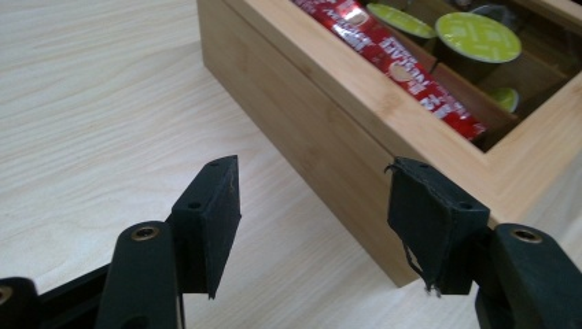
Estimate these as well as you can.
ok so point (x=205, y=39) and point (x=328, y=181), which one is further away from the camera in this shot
point (x=205, y=39)
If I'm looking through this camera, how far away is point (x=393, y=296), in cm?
17
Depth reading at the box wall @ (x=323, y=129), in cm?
16
